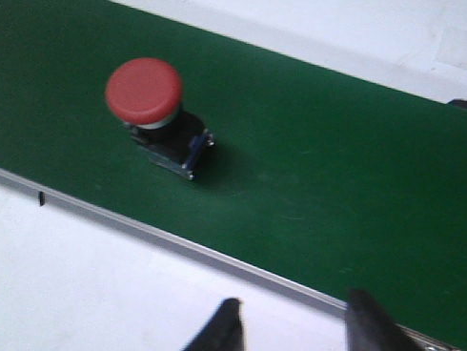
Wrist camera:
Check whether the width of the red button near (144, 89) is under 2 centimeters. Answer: no
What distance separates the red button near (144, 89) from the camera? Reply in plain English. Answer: In this image, the depth of the red button near (144, 89) is roughly 227 millimeters.
